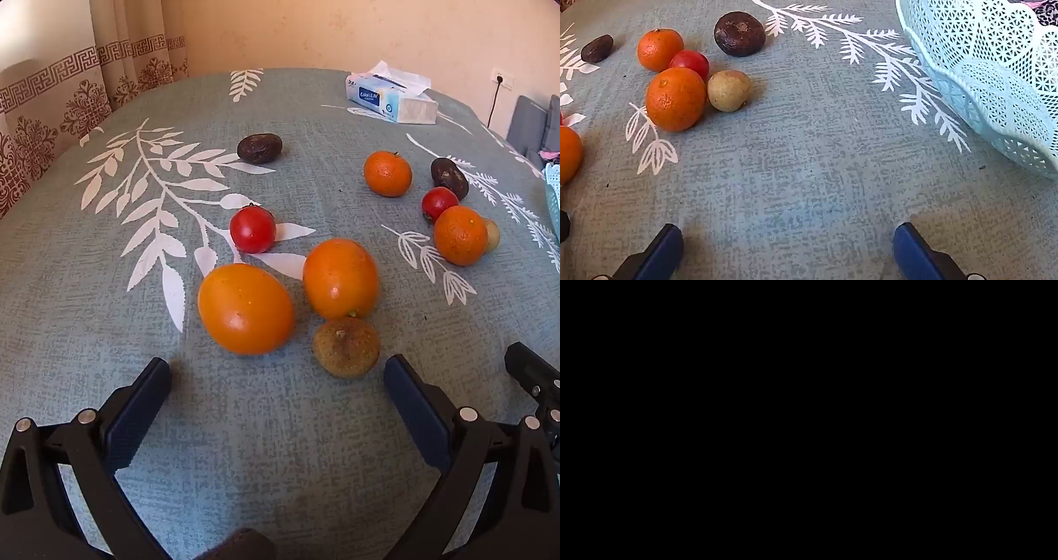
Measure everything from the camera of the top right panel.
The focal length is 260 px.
Not the length, the width: how wide is the pale green-brown fruit at 729,90, in inches? Answer in JSON.

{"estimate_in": 1.1}

what is distance of the pale green-brown fruit at 729,90 to the camera
Use inches. Answer in JSON.

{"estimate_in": 5.7}

